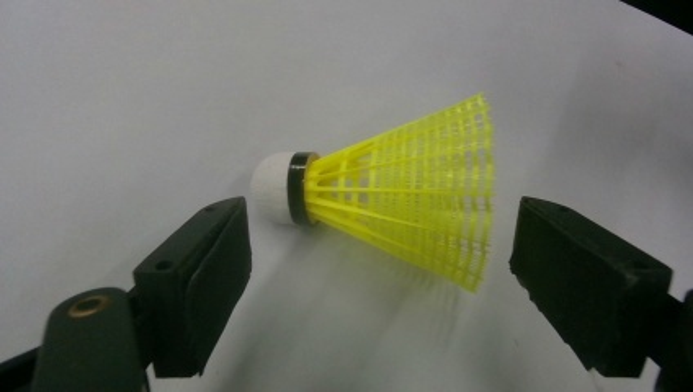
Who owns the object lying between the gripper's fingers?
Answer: The photo can't tell us who owns it.
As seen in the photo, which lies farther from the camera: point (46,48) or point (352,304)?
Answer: point (46,48)
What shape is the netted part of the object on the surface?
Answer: It is shaped like a cone, flaring out toward its open end.
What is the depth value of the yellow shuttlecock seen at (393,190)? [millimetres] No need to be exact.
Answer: approx. 105mm
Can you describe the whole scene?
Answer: A yellow plastic shuttlecock with a white tip and a black band lies on its side on a plain, pale surface. Two dark gripper fingers reach in from the lower left and the right, one on either side of it.
